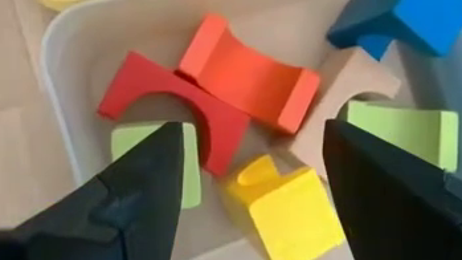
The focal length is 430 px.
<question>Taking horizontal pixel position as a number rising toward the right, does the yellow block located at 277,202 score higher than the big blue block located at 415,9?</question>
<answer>no</answer>
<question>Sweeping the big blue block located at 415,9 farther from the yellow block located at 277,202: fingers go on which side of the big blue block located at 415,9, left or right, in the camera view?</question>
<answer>left</answer>
